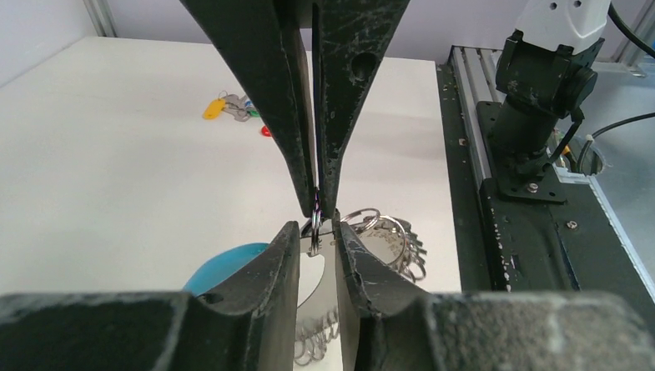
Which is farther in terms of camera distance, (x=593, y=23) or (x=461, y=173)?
(x=461, y=173)

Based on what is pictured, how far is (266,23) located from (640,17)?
820 millimetres

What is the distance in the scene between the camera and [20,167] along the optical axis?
0.427 m

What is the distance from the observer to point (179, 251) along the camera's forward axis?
13.55 inches

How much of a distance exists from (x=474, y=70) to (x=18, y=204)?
0.683 metres

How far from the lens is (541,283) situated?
0.325m

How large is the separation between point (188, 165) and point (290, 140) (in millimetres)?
355

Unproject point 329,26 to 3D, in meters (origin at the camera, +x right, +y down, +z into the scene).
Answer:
(0.000, -0.038, 0.085)

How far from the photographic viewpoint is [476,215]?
1.310ft

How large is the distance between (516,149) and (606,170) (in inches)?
4.67

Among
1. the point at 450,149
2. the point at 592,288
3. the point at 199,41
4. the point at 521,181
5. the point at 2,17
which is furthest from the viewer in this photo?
the point at 199,41

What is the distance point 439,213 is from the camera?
38.6 centimetres

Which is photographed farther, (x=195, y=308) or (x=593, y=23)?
(x=593, y=23)

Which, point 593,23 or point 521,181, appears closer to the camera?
point 593,23

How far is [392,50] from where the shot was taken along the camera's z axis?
721mm

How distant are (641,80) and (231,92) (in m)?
0.686

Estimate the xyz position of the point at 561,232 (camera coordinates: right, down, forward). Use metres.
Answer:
(0.240, 0.048, 0.368)

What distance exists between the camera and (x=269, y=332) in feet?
0.204

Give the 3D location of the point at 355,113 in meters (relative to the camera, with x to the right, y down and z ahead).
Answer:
(0.009, -0.022, 0.111)

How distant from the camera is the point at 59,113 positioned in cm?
51.2

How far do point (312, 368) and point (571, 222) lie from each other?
0.994 ft

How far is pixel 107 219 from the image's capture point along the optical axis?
0.372 meters

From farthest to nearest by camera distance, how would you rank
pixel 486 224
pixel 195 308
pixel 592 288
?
pixel 486 224, pixel 592 288, pixel 195 308
